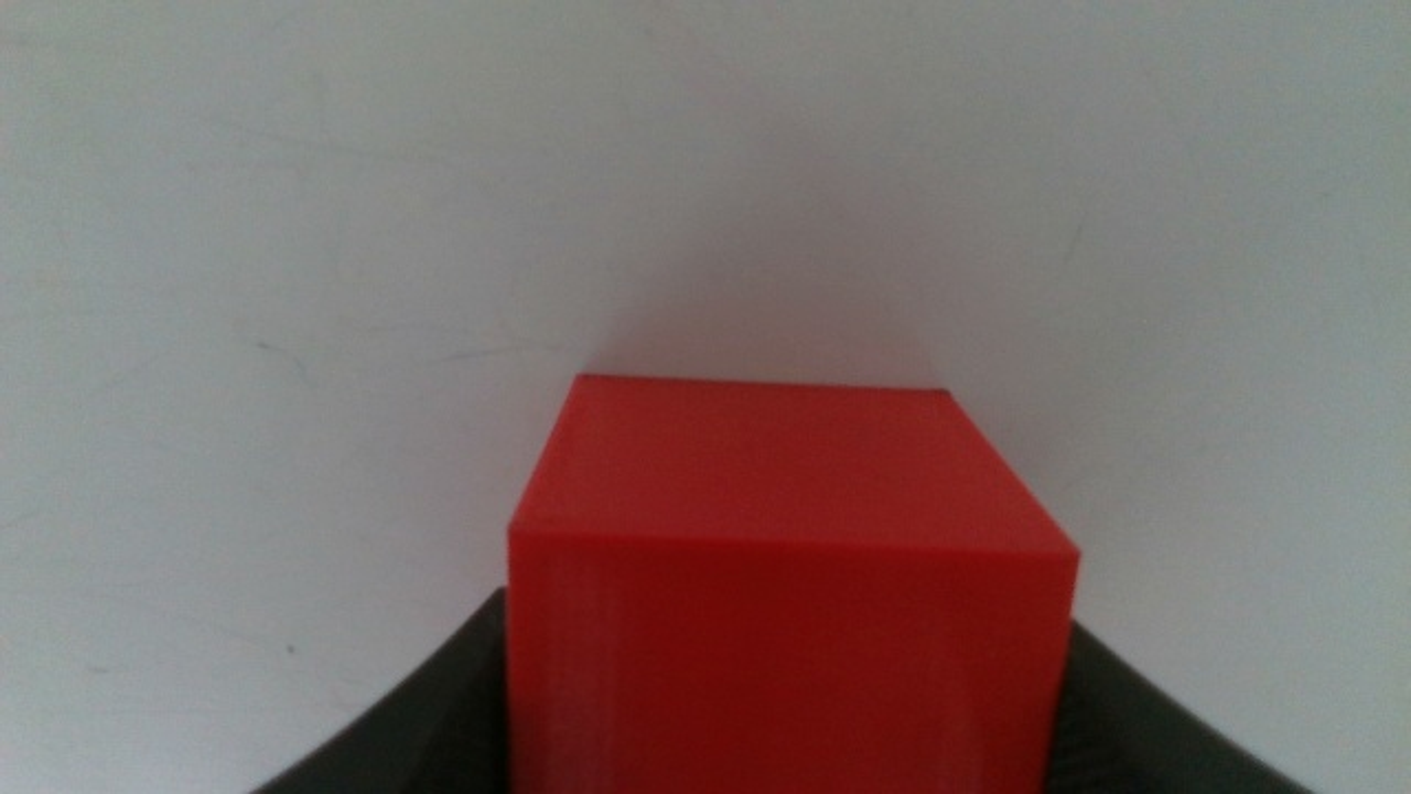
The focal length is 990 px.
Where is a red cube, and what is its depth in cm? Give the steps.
Location: (783, 585)
Opposite edges: (508, 584), (1074, 584)
Apparent size = 1074 − 508 = 566 px
Physical size ≈ 4.8 cm
Distance = focal length × physical size ÷ apparent size = 990 × 4.8 ÷ 566 = 8.4 cm
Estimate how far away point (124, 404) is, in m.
0.13
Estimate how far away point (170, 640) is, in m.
0.14
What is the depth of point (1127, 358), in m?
0.13
